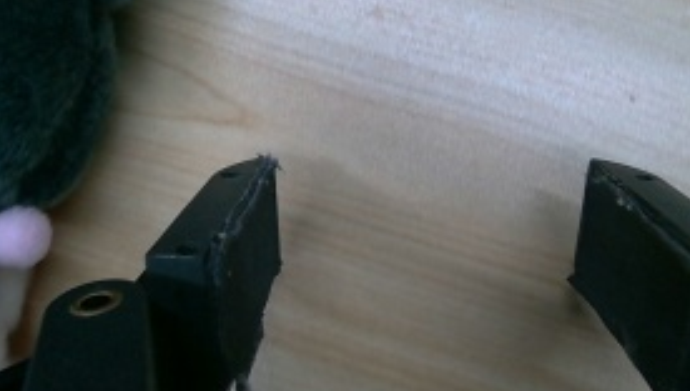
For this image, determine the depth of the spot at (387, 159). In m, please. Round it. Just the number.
0.11
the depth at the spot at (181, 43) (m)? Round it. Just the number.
0.12
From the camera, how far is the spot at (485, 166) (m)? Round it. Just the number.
0.11
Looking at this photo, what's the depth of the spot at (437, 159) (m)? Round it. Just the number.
0.11
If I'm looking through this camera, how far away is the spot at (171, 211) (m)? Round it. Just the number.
0.11
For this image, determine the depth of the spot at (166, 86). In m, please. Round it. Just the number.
0.12
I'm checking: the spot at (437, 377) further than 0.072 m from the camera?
yes
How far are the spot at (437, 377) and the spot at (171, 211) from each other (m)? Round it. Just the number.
0.06
